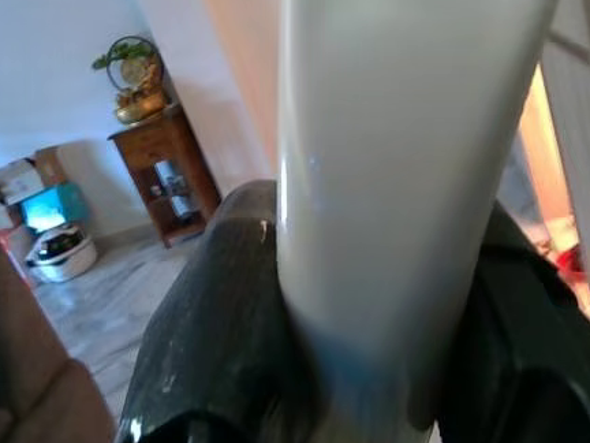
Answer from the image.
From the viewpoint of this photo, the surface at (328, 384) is 66 millimeters away.
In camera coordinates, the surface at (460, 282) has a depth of 62 millimeters.
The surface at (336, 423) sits 70 millimeters from the camera.
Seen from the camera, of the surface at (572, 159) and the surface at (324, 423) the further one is the surface at (572, 159).
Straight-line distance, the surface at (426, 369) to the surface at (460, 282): 11 millimeters.
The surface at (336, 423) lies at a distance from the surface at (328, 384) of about 7 millimeters.
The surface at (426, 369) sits 66 millimeters from the camera.
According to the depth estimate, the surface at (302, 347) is 64 millimeters from the camera.
